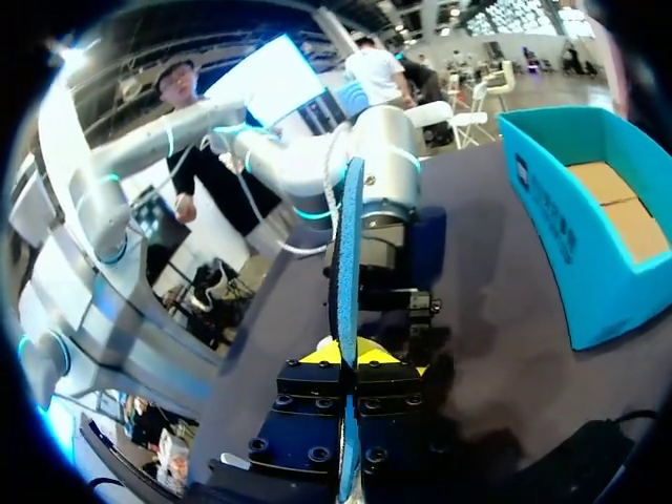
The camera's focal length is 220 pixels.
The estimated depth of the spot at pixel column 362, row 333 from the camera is thirty-one centimetres.
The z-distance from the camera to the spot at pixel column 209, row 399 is thirty-six centimetres.
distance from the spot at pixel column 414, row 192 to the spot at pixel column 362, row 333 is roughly twenty centimetres
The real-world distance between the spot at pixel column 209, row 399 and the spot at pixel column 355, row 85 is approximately three hundred twenty-four centimetres.
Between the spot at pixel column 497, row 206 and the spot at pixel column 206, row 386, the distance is ninety-nine centimetres.
